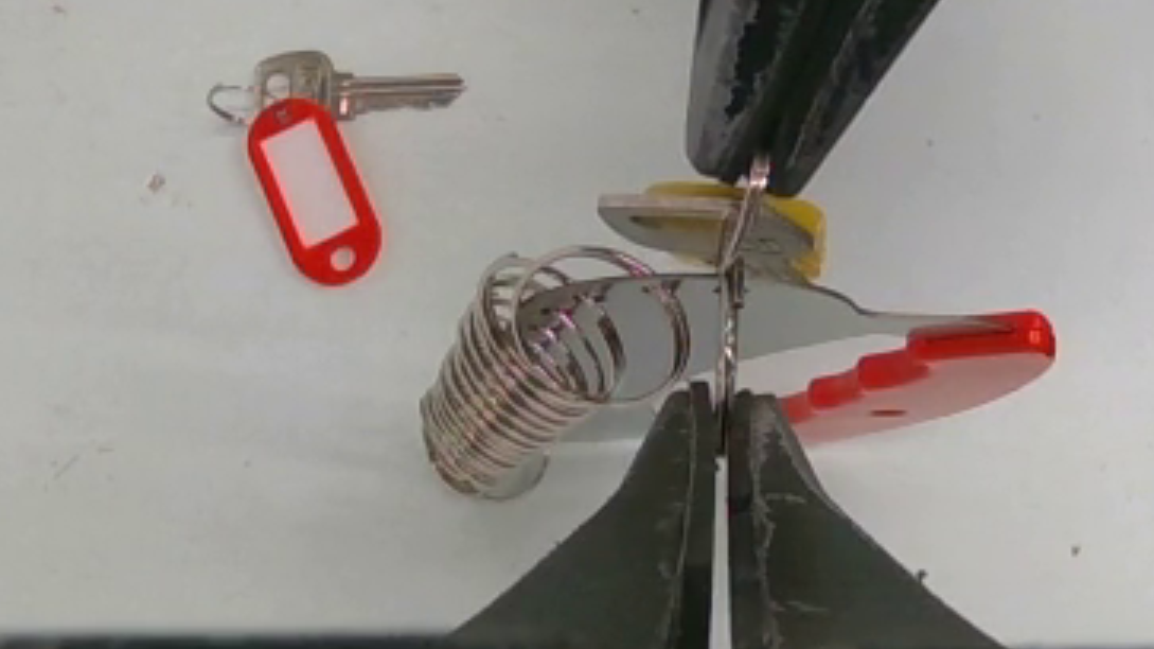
If a laser pointer's dot moved from the red tag at (x=297, y=151) to the grey coil on a screen displaying this picture, would it travel left or right? Format: JSON
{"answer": "right"}
If I drag the red tag at (x=297, y=151) straight toward the grey coil, which way does it move in the image, right or left? Format: JSON
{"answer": "right"}
